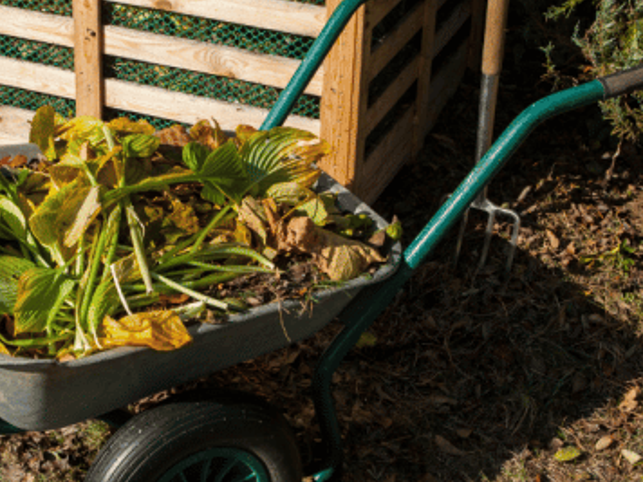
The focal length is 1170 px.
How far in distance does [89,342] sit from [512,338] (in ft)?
6.19

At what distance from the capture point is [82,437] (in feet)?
11.3

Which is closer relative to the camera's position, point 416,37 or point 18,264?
point 18,264

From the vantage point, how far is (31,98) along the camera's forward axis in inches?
167

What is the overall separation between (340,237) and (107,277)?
1.88 feet

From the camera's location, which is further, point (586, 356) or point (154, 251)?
point (586, 356)

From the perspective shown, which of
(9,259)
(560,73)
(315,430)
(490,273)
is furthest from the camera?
(560,73)

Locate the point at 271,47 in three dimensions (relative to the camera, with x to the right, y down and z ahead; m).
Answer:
(-0.16, -0.64, 3.86)

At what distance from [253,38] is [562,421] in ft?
5.13

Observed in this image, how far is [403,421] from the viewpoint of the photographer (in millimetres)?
3627

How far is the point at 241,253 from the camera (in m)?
2.76

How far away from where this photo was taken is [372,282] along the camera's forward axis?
2.79 m

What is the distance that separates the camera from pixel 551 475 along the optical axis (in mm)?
3468

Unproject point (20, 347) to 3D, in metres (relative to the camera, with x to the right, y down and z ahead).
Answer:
(-0.65, 0.23, 2.51)

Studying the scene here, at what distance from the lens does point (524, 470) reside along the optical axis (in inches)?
137

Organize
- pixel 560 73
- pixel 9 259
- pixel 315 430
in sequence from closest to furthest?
pixel 9 259 → pixel 315 430 → pixel 560 73

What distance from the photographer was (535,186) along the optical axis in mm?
4720

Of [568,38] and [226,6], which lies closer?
[226,6]

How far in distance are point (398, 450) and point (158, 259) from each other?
1.16m

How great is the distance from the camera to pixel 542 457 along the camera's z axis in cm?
353

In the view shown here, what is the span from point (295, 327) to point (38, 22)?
6.15ft

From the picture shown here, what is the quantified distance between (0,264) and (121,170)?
364 mm

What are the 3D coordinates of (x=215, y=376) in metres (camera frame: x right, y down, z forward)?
(-0.35, 0.44, 3.83)
